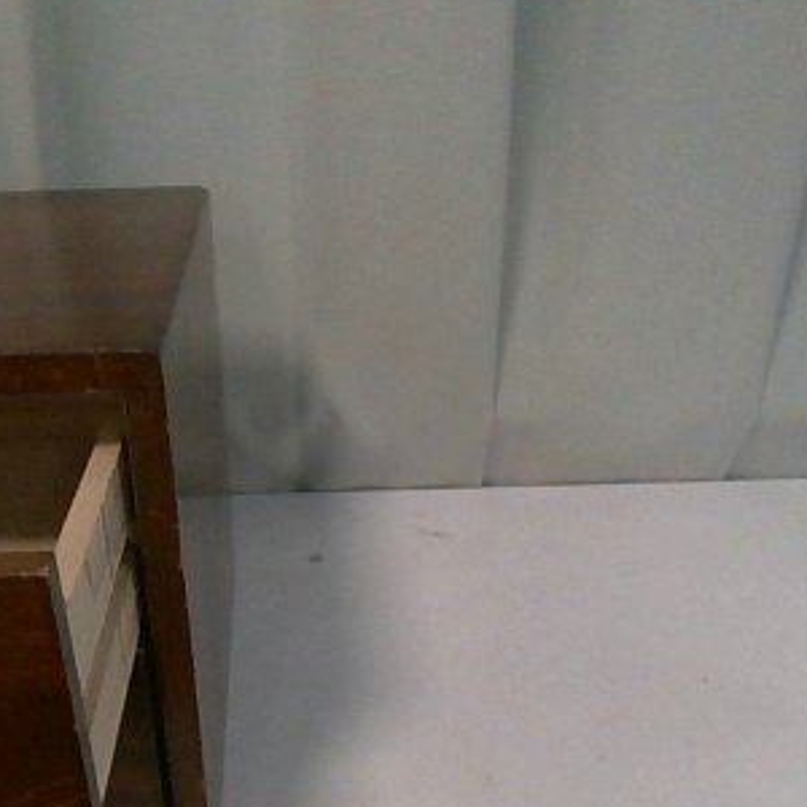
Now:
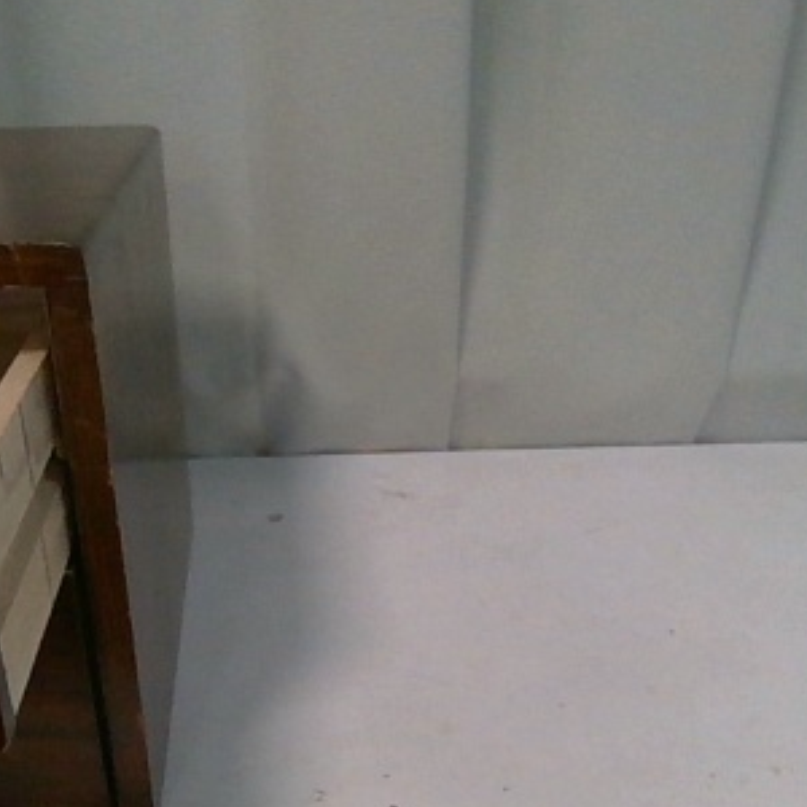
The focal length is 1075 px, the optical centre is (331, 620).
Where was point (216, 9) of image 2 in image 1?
[262, 69]
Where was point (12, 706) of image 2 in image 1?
[99, 797]
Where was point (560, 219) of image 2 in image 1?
[596, 267]
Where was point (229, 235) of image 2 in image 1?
[272, 284]
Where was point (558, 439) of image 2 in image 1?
[591, 477]
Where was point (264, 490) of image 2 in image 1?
[304, 530]
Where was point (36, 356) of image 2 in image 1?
[111, 450]
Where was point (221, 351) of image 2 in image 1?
[262, 393]
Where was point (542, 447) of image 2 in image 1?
[575, 485]
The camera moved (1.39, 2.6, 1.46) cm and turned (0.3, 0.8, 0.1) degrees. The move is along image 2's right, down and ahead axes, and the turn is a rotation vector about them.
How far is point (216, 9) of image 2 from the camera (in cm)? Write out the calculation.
In image 1: (262, 69)
Lens distortion: small
Without the rotation = (262, 69) rotated by (-0.3, -0.8, -0.1) degrees = (246, 76)
Parallax in y = 76 - 9 = 67 px
Pixels from centre = 76 - 620 = -544 px
Depth = (focal length * move down - pixels from centre * move ahead) / parallax = (1075 * 2.6 - (-544) * 1.46) / 67 = (2795 - (-794.24)) / 67 = 3589.24 / 67 = 53.6 cm
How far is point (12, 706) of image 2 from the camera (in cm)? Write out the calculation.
In image 1: (99, 797)
Lens distortion: small
Without the rotation = (99, 797) rotated by (-0.3, -0.8, -0.1) degrees = (83, 804)
Parallax in y = 804 - 706 = 98 px
Pixels from centre = 804 - 620 = 184 px
Depth = (focal length * move down - pixels from centre * move ahead) / parallax = (1075 * 2.6 - 184 * 1.46) / 98 = (2795 - 268.64) / 98 = 2526.36 / 98 = 25.8 cm
